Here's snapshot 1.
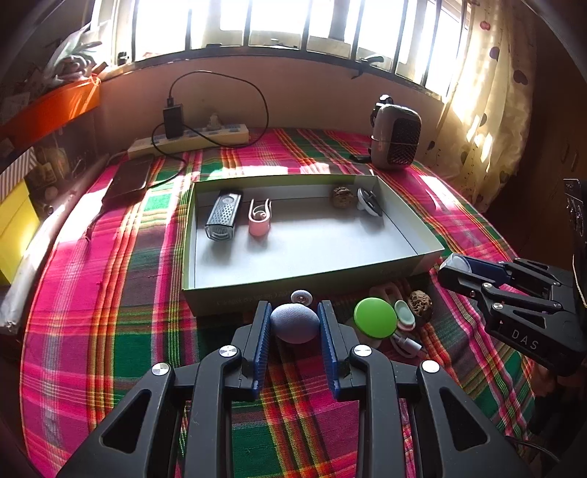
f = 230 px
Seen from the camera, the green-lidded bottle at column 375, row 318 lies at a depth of 14 centimeters.
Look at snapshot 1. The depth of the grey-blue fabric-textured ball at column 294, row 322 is 11 centimeters.
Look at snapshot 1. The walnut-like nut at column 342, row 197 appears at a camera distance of 26 centimeters.
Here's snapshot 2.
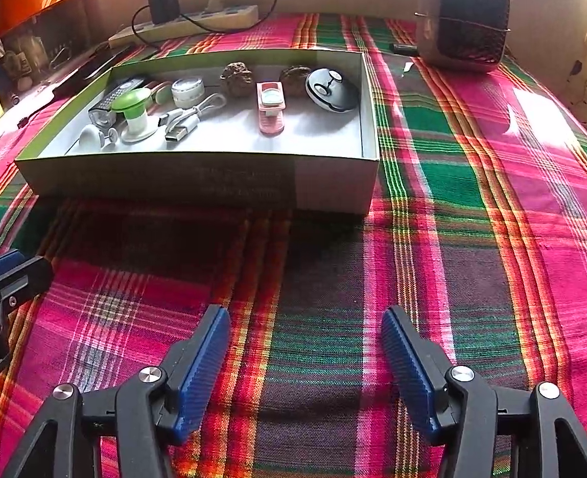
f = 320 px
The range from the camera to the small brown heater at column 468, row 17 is 23 centimeters.
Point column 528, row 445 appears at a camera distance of 5 centimeters.
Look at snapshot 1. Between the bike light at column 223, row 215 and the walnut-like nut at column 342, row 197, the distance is 14 centimeters.
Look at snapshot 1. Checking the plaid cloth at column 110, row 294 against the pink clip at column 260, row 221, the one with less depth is the plaid cloth.
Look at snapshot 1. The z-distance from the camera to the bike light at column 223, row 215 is 21 centimeters.
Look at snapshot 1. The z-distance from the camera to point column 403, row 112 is 32 centimeters.
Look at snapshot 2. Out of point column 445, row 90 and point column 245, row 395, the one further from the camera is point column 445, row 90.
